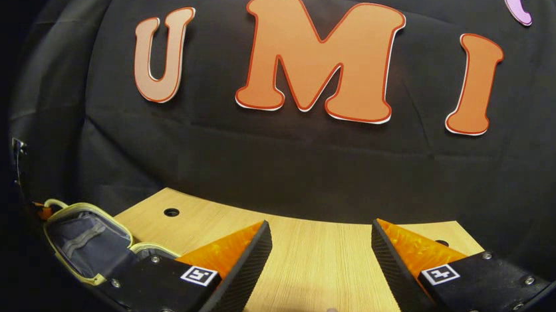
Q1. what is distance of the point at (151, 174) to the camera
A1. About 26.8 inches

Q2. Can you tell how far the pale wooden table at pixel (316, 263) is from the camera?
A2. About 18.1 inches

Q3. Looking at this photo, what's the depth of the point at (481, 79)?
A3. About 12.0 inches

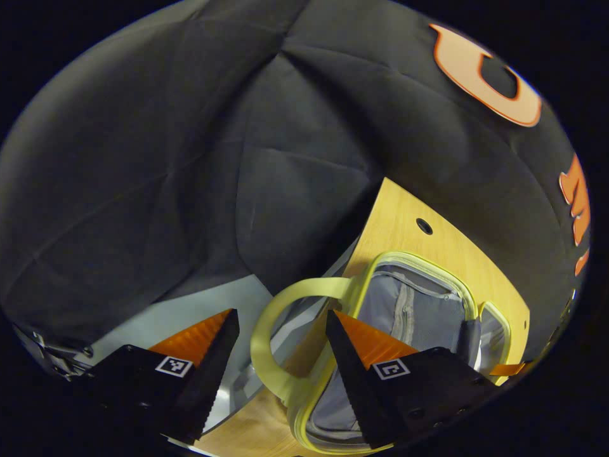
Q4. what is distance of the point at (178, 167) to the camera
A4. About 16.6 inches

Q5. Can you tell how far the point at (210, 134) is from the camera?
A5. About 17.7 inches

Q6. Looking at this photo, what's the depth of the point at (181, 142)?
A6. About 15.2 inches

